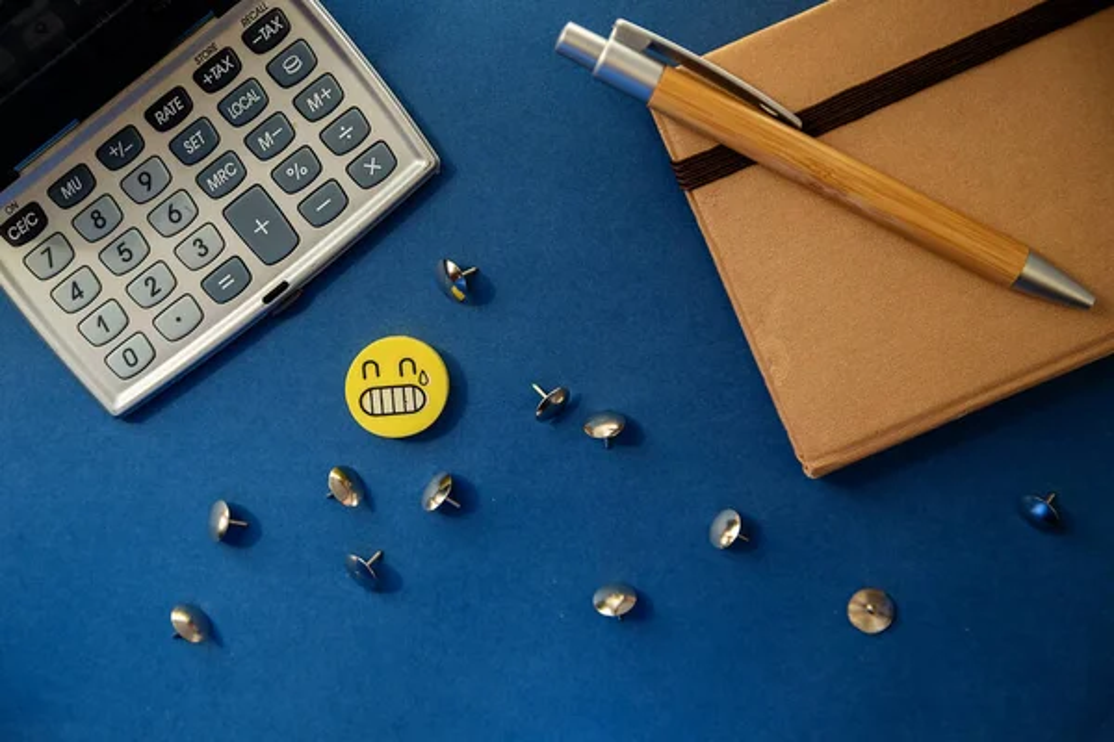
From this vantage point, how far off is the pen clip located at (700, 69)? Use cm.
36.2cm
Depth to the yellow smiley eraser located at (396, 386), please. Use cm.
39.4cm
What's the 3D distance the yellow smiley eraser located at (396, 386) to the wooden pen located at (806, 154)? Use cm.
11.4cm
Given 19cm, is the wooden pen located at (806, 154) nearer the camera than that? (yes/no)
no
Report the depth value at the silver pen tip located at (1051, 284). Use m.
0.359m
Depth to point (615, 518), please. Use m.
0.393m
